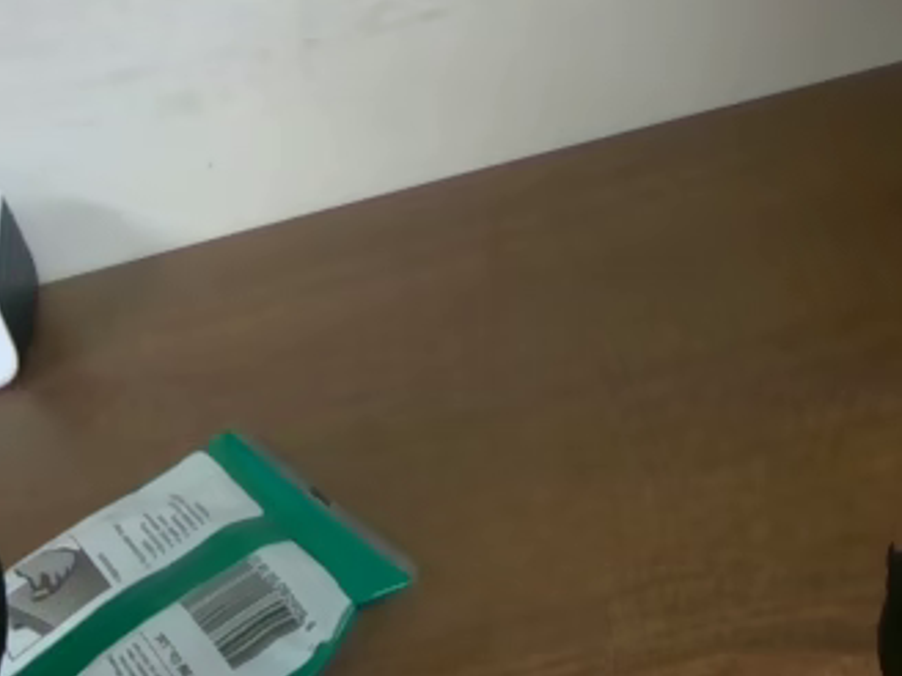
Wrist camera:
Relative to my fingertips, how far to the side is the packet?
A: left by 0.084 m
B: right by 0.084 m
A

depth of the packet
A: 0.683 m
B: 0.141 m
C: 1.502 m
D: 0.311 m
D

